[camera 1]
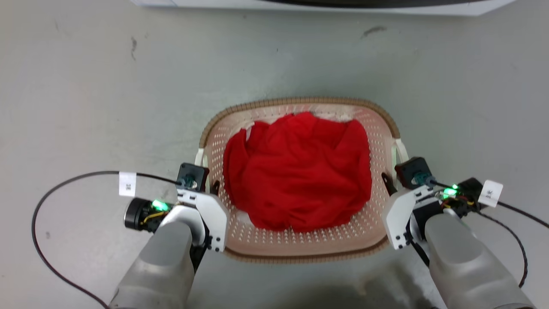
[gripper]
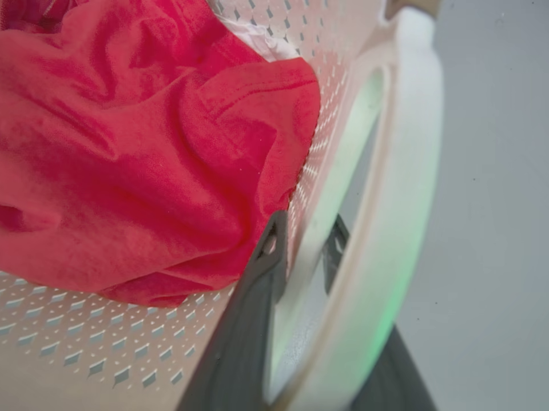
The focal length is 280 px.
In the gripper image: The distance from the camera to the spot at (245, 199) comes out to 18cm.
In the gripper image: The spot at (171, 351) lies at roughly 15cm from the camera.
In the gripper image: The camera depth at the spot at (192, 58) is 18cm.
